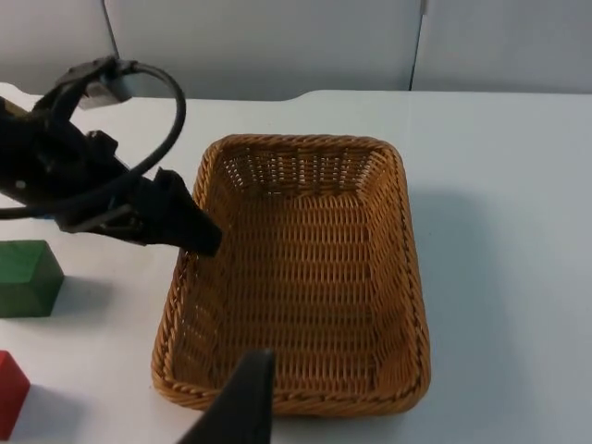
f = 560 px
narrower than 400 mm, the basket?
Yep.

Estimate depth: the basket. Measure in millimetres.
536

